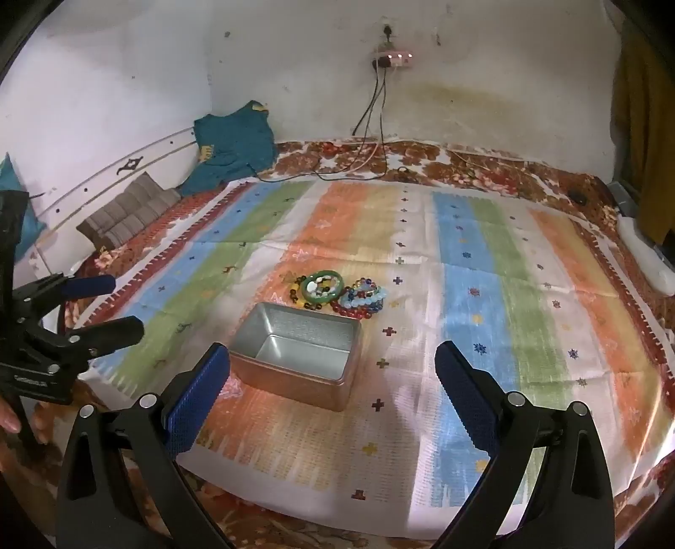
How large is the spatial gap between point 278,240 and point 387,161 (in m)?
0.599

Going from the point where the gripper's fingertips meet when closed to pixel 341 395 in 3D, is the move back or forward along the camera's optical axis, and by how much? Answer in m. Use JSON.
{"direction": "forward", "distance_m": 0.125}

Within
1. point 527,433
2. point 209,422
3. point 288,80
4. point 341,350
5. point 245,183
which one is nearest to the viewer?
point 527,433

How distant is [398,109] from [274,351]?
1.053 m

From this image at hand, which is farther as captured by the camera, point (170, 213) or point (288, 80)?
point (288, 80)

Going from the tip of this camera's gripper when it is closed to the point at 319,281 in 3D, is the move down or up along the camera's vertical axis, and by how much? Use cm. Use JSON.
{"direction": "up", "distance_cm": 2.8}

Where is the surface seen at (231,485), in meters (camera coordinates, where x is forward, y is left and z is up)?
(0.187, 0.109, -0.217)

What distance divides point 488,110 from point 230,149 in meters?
1.117

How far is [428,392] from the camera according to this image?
0.277 m

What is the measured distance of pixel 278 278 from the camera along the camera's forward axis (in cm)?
47.0

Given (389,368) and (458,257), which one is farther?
(458,257)

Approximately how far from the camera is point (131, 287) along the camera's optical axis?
0.458 metres

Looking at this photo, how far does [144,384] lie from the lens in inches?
11.01

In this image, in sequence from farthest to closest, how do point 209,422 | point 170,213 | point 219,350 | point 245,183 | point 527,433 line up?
point 245,183 > point 170,213 > point 209,422 > point 219,350 > point 527,433

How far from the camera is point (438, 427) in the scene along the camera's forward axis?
0.802 ft

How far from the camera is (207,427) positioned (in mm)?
246

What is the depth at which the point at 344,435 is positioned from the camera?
24.6 cm

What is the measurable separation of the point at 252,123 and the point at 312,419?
1267 millimetres

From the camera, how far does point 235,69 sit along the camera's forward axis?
95.0 centimetres

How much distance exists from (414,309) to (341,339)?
13.4 cm

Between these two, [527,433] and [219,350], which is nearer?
[527,433]

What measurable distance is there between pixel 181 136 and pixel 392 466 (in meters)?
1.416

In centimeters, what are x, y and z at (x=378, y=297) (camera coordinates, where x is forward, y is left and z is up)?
(40.9, -6.6, -3.4)

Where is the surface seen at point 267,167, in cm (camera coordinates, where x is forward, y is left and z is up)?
(98.1, 28.7, 44.5)

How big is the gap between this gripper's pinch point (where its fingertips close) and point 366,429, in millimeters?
183

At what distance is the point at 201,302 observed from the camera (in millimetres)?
423

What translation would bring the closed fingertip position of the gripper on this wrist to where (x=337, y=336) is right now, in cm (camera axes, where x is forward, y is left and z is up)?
(20.0, 0.0, -4.1)
